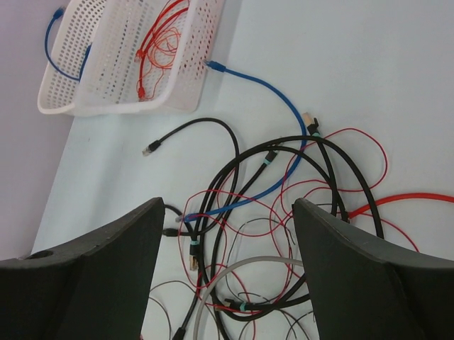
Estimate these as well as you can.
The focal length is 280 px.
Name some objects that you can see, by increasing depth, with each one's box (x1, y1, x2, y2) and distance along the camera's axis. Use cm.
- thick red cable: [349, 192, 454, 219], 28.6 cm
- gray cable: [192, 256, 303, 340], 36.8 cm
- white plastic basket: [75, 0, 224, 115], 56.7 cm
- blue ethernet cable: [45, 7, 92, 81], 72.2 cm
- white plastic basket: [38, 0, 106, 114], 74.3 cm

